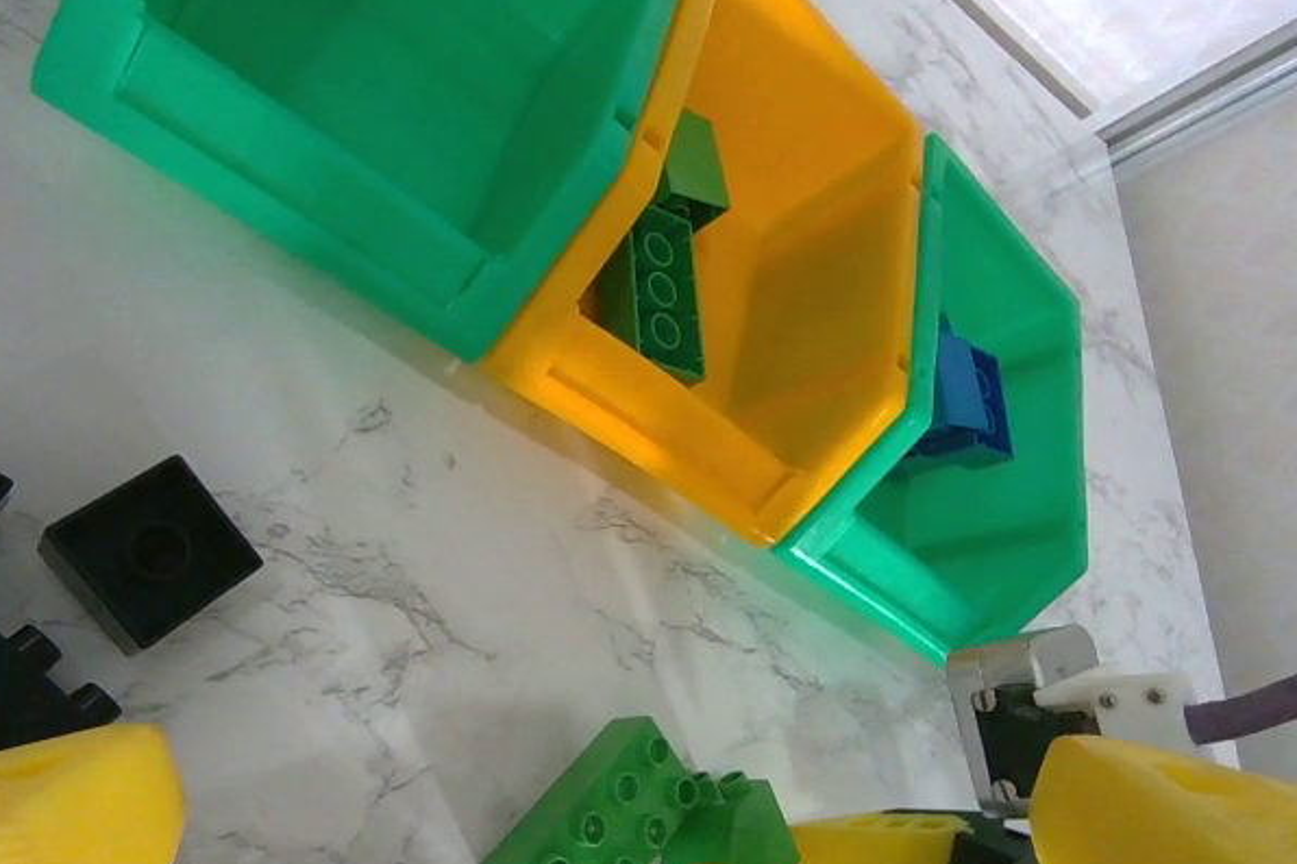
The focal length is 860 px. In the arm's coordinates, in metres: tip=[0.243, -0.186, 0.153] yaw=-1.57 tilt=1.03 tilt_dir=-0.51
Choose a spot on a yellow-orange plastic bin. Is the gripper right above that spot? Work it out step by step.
Yellow-orange plastic bin: at (806, 273)
Going straight down, the gripper lands at: (230, 783)
Gap right in the picture ≈ 0.186 m
Gap up in the picture ≈ 0.203 m
Picture right, in the arm's axes = (cos(yaw), sin(yaw)) = (cos(-1.57), sin(-1.57)) = (0.001, -1.000)
Picture up, in the arm's axes = (-sin(yaw), cos(yaw)) = (1.000, 0.001)
Move = gap right × picture right + gap up × picture up = 0.186 × (0.001, -1.000) + 0.203 × (1.000, 0.001) = (0.203, -0.186) m
Goal = tip + move = (0.243, -0.186) + (0.203, -0.186) = (0.446, -0.372) m
Distance to move = √(0.203² + (-0.186)²) = 0.275 m
Lined up (within 0.02 m)? 0.275 ≥ 0.02, so no
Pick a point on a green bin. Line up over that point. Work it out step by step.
Green bin: at (952, 551)
Going straight down, the gripper lands at: (230, 783)
Gap right in the picture ≈ 0.278 m
Gap up in the picture ≈ 0.102 m
Picture right, in the arm's axes = (cos(yaw), sin(yaw)) = (cos(-1.57), sin(-1.57)) = (0.001, -1.000)
Picture up, in the arm's axes = (-sin(yaw), cos(yaw)) = (1.000, 0.001)
Move = gap right × picture right + gap up × picture up = 0.278 × (0.001, -1.000) + 0.102 × (1.000, 0.001) = (0.102, -0.278) m
Goal = tip + move = (0.243, -0.186) + (0.102, -0.278) = (0.345, -0.464) m
Distance to move = √(0.102² + (-0.278)²) = 0.296 m
Lined up before the move (within 0.02 m)? 0.296 ≥ 0.02, so no
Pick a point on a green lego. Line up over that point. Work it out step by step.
Green lego: at (584, 845)
Going straight down, the gripper lands at: (230, 783)
Gap right in the picture ≈ 0.089 m
Gap up in the picture ≈ -0.015 m
Picture right, in the arm's axes = (cos(yaw), sin(yaw)) = (cos(-1.57), sin(-1.57)) = (0.001, -1.000)
Picture up, in the arm's axes = (-sin(yaw), cos(yaw)) = (1.000, 0.001)
Move = gap right × picture right + gap up × picture up = 0.089 × (0.001, -1.000) + (-0.015) × (1.000, 0.001) = (-0.015, -0.089) m
Goal = tip + move = (0.243, -0.186) + (-0.015, -0.089) = (0.228, -0.275) m
Distance to move = √((-0.015)² + (-0.089)²) = 0.090 m
Lined up before the move (within 0.02 m)? 0.090 ≥ 0.02, so no
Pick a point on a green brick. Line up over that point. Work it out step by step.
Green brick: at (647, 286)
Going straight down, the gripper lands at: (230, 783)
Gap right in the picture ≈ 0.106 m
Gap up in the picture ≈ 0.166 m
Picture right, in the arm's axes = (cos(yaw), sin(yaw)) = (cos(-1.57), sin(-1.57)) = (0.001, -1.000)
Picture up, in the arm's axes = (-sin(yaw), cos(yaw)) = (1.000, 0.001)
Move = gap right × picture right + gap up × picture up = 0.106 × (0.001, -1.000) + 0.166 × (1.000, 0.001) = (0.166, -0.106) m
Goal = tip + move = (0.243, -0.186) + (0.166, -0.106) = (0.409, -0.292) m
Distance to move = √(0.166² + (-0.106)²) = 0.197 m
Lined up before the move (within 0.02 m)? 0.197 ≥ 0.02, so no
